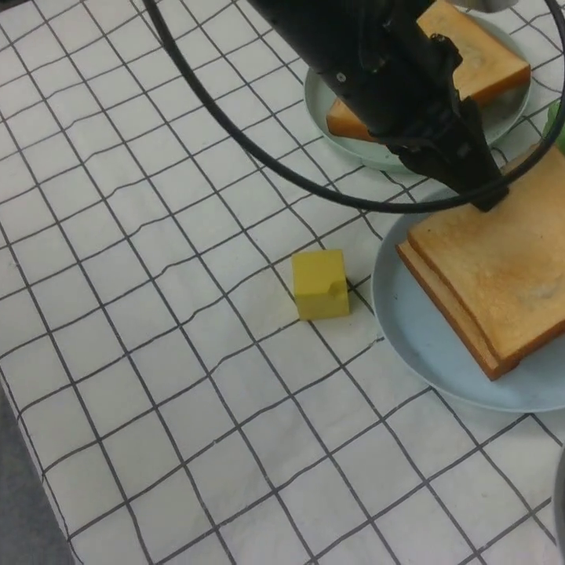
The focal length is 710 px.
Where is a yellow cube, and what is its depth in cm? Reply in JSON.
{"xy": [318, 285], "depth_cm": 47.3}
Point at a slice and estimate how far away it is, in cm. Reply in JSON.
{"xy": [538, 261], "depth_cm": 44.7}
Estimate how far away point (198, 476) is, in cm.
44.2
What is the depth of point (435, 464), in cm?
43.3
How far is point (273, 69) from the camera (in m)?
0.646
